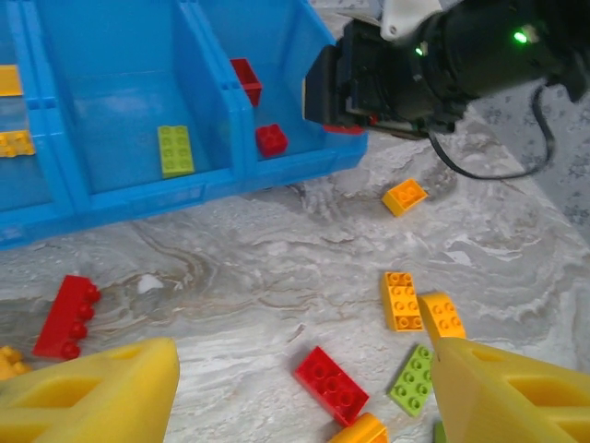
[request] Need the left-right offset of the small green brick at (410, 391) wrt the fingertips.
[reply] Right: 0.103 m
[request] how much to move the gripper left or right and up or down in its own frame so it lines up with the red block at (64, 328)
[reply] Left: 0.183 m, then down: 0.120 m
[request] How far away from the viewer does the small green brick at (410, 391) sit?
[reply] Roughly 0.344 m
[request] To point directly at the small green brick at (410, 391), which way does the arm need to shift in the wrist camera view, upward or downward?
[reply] Down
